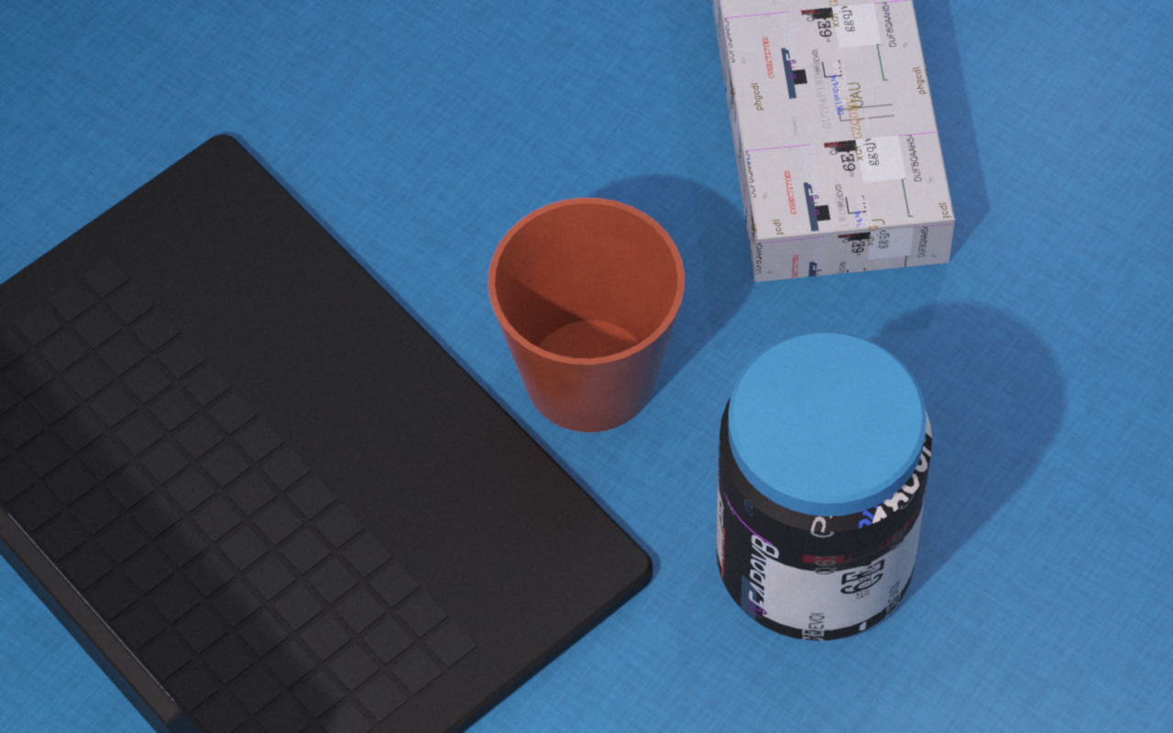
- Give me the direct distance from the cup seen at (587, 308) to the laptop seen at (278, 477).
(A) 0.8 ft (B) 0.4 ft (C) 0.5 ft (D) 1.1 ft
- (C) 0.5 ft
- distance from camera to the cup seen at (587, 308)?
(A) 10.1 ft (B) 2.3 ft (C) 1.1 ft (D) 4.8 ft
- (D) 4.8 ft
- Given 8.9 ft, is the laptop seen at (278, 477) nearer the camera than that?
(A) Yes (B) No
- (A) Yes
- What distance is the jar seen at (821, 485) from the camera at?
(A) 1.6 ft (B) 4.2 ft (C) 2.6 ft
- (B) 4.2 ft
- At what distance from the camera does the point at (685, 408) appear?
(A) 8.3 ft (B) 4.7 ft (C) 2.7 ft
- (B) 4.7 ft
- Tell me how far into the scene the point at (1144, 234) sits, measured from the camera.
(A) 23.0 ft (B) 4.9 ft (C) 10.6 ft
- (B) 4.9 ft
